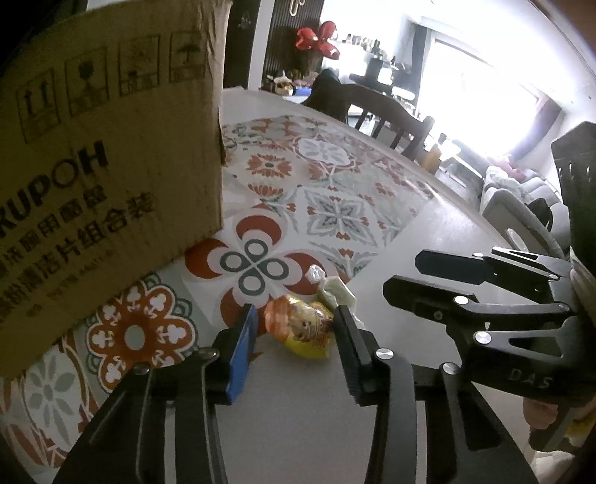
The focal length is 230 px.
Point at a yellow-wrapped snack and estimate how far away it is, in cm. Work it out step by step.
Pixel: (301, 325)
Edge pixels: (292, 351), (304, 302)
Size in pixels = √((304 - 292)² + (351 - 302)²) = 50 px
Actual size ≈ 2.5 cm
Depth = focal length × actual size / size in pixels = 230 × 2.5 / 50 = 11.5 cm
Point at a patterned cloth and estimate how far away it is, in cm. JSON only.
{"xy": [309, 194], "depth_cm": 21.1}
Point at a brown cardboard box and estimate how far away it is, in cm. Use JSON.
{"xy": [112, 148], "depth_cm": 6.2}
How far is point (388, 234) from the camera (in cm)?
19.5
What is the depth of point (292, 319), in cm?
10.9
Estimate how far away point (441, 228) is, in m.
0.22
